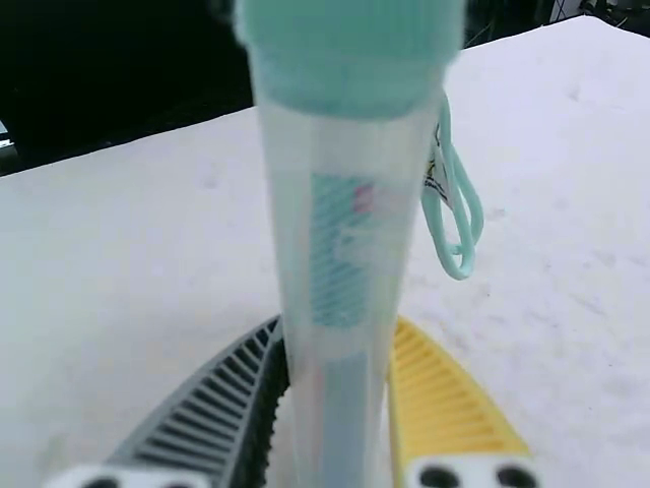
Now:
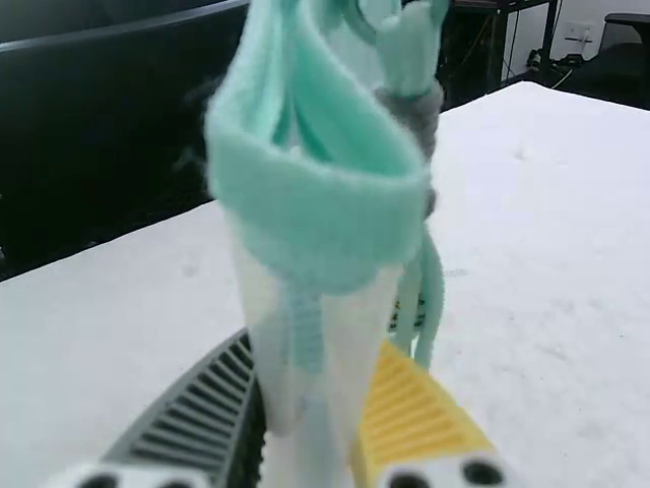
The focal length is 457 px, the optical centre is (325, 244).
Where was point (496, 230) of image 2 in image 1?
[539, 172]
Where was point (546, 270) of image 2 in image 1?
[590, 220]
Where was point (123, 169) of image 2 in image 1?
[143, 68]
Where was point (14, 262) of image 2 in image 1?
[28, 158]
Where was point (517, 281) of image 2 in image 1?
[557, 228]
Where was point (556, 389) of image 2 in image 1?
[588, 343]
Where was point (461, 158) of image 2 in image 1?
[508, 91]
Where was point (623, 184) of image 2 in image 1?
out of view
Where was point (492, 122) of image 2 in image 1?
[545, 56]
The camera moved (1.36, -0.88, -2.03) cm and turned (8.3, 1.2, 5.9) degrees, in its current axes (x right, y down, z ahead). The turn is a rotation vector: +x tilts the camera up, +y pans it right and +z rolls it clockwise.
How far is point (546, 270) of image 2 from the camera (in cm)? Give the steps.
In image 1: (590, 220)
Lens distortion: small
Without the rotation = (590, 220) rotated by (-8.3, -1.2, -5.9) degrees = (577, 260)
Disparity in x = 577 - 546 = 31 px
Pixels from centre = 577 - 325 = 252 px
Depth = (focal length × move right - pixels from centre × move ahead) / disparity = (457 × 1.36 - 252 × (-2.03)) / 31 = (621.52 - (-511.56)) / 31 = 1133.08 / 31 = 36.6 cm
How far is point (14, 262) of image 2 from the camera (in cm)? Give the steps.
In image 1: (28, 158)
Lens distortion: small
Without the rotation = (28, 158) rotated by (-8.3, -1.2, -5.9) degrees = (14, 256)
Disparity in y = 256 - 262 = -6 px, too small to triangulate
Depth by eye ≈ 60.3 cm
